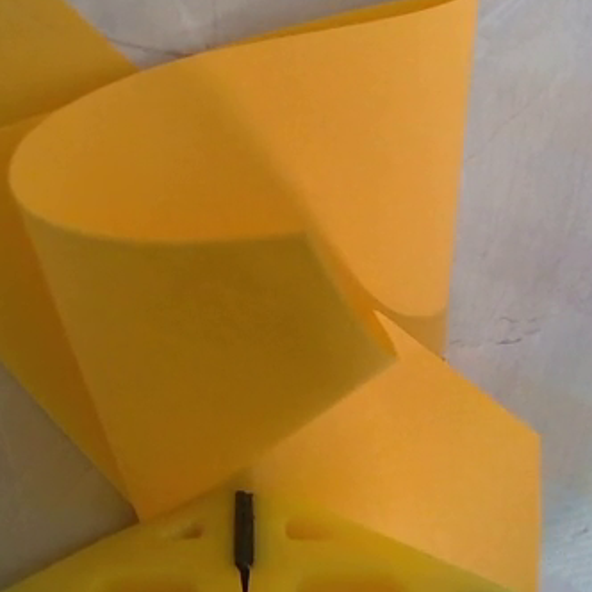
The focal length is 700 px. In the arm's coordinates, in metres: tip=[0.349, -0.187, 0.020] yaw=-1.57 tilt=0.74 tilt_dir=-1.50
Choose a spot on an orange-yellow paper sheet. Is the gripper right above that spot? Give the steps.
Orange-yellow paper sheet: at (191, 243)
Spot straight below the gripper: (229, 520)
Error right in the picture ≈ -0.009 m
Error up in the picture ≈ 0.045 m
Picture right, in the arm's axes = (cos(yaw), sin(yaw)) = (cos(-1.57), sin(-1.57)) = (0.001, -1.000)
Picture up, in the arm's axes = (-sin(yaw), cos(yaw)) = (1.000, 0.001)
Move = error right × picture right + error up × picture up = -0.009 × (0.001, -1.000) + 0.045 × (1.000, 0.001) = (0.045, 0.009) m
New position = tip + move = (0.349, -0.187) + (0.045, 0.009) = (0.394, -0.178) m
Distance to move = √(0.045² + 0.009²) = 0.046 m
Lined up (within 0.02 m)? 0.046 ≥ 0.02, so no
